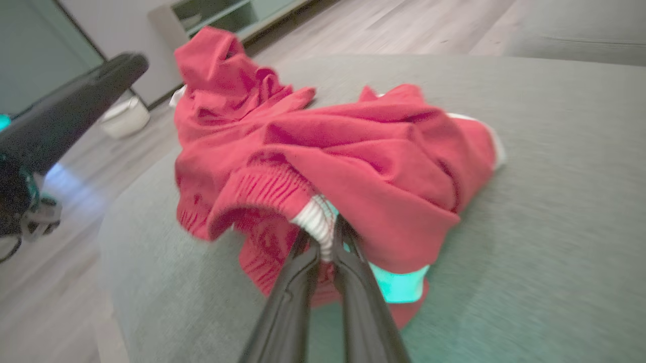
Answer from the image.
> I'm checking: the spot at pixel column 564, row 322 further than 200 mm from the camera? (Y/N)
N
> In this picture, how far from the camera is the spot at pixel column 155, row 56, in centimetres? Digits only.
172.0
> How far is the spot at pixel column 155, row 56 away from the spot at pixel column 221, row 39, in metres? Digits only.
1.945
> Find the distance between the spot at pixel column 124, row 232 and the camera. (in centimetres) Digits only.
29.6
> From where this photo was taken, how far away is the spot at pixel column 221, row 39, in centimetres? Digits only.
31.4
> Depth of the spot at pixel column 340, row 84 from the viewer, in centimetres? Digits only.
32.7
